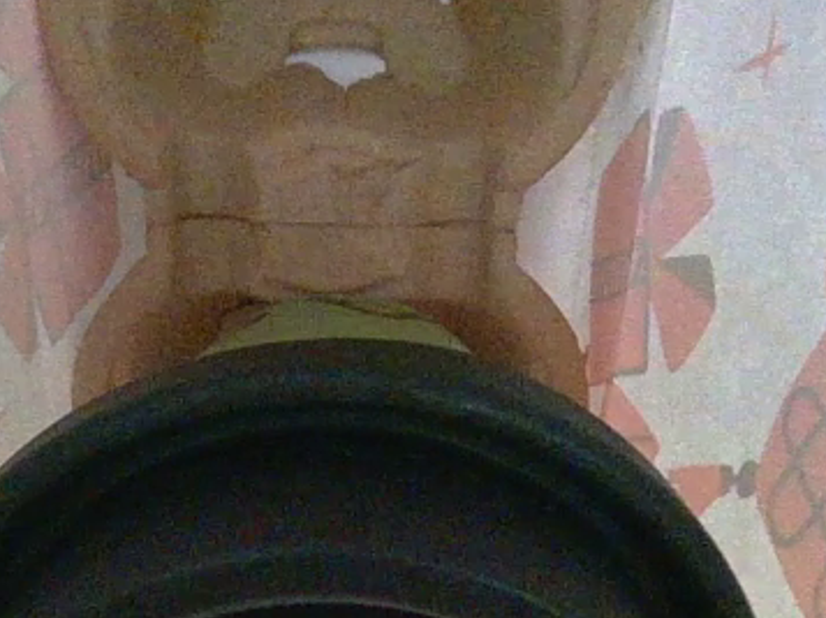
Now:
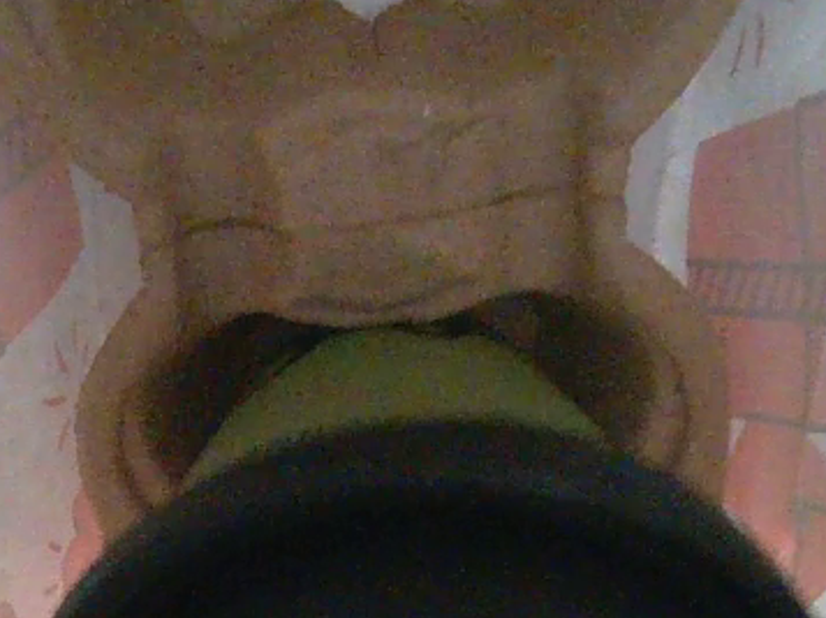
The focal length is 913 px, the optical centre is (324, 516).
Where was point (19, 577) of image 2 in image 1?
hidden
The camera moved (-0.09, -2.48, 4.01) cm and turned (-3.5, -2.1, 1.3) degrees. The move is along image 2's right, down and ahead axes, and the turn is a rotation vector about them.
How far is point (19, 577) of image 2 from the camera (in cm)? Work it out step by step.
In image 1: hidden, so can't triangulate
Depth by eye: about 21.7 cm
